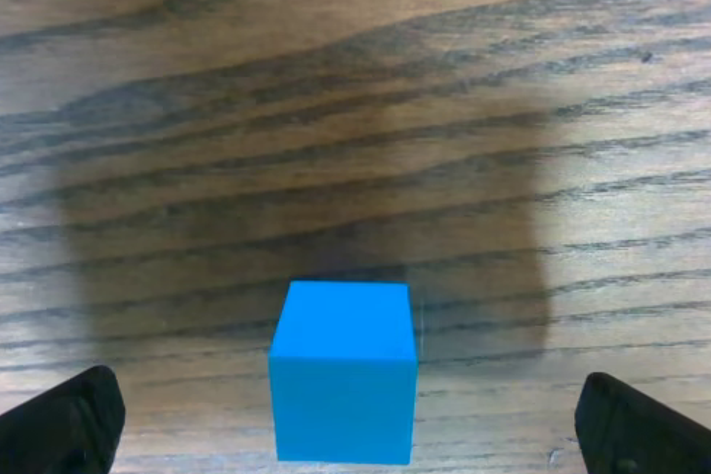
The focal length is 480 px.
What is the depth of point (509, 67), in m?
0.085
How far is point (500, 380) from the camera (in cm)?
11.3
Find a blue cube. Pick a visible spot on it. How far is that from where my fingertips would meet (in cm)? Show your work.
Where the fingertips would meet: pixel (348, 397), depth ≈ 9.9 cm
Blue cube: pixel (343, 349), depth ≈ 8.3 cm
Ahead = object depth − fingertip depth = 8.3 − 9.9 = -1.6 cm
Right of the fingertips ≈ -0.1 cm
Down from the fingertips ≈ -1.3 cm
Total distance = √(ahead² + right² + down²) = √((-1.6)² + (-0.1)² + (-1.3)²) = 2.1 cm
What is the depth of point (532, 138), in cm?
9.0
